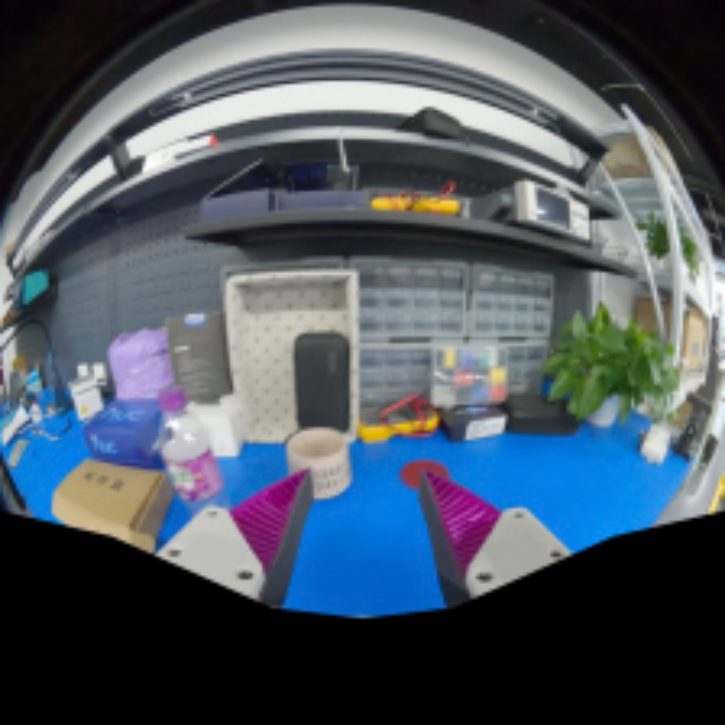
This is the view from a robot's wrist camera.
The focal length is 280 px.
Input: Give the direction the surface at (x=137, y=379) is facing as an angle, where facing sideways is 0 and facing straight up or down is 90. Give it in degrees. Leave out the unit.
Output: 7
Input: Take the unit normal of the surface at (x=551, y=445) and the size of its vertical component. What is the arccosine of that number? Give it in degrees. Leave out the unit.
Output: 0
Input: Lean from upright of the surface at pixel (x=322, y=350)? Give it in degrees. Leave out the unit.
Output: 0
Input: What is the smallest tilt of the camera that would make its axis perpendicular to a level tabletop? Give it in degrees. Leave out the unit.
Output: 74
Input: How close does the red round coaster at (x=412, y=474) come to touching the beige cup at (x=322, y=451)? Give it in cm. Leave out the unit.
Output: 9.0
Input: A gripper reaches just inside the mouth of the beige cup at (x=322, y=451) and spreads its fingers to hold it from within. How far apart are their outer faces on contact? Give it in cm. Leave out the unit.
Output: 8.7
